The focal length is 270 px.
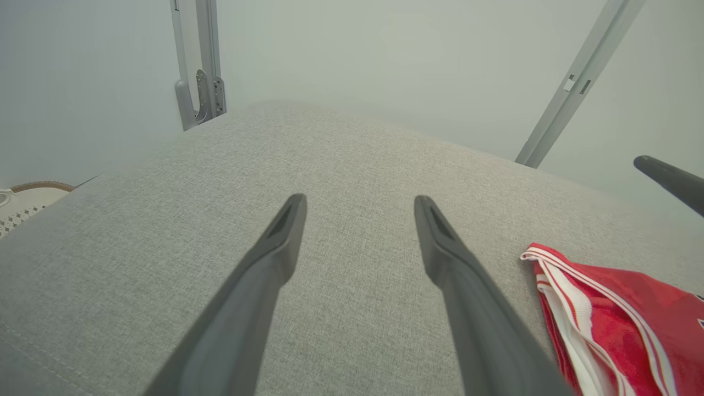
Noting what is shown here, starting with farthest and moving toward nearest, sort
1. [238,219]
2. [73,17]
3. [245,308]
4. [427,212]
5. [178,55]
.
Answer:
[178,55] → [73,17] → [238,219] → [427,212] → [245,308]

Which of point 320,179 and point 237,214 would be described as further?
point 320,179

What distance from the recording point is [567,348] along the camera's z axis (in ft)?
0.60

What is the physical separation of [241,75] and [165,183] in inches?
28.13

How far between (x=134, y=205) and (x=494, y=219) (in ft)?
1.21

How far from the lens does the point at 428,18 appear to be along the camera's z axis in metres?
0.65

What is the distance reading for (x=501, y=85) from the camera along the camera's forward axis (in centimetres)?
67.9

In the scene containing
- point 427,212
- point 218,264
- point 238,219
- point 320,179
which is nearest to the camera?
point 427,212

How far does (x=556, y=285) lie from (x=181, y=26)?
38.79 inches

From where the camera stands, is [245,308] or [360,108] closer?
[245,308]

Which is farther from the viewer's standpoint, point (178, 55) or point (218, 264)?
point (178, 55)

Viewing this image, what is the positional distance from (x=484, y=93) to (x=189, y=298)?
0.77 metres

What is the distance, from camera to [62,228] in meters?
0.22

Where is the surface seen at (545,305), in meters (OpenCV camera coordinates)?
(0.163, 0.098, 0.219)

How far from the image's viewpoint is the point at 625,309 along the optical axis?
199 mm

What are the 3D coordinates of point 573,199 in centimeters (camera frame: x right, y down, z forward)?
(32.3, 1.6, 38.1)

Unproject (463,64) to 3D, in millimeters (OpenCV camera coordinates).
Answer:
(287, -319, 678)

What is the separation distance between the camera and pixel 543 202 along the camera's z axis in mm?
353

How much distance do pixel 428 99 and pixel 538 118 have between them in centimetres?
29.0

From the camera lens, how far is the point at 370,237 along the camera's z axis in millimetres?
253

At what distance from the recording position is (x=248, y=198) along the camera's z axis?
270 mm

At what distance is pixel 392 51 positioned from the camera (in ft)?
2.32

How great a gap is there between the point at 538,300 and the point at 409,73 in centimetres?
64.5
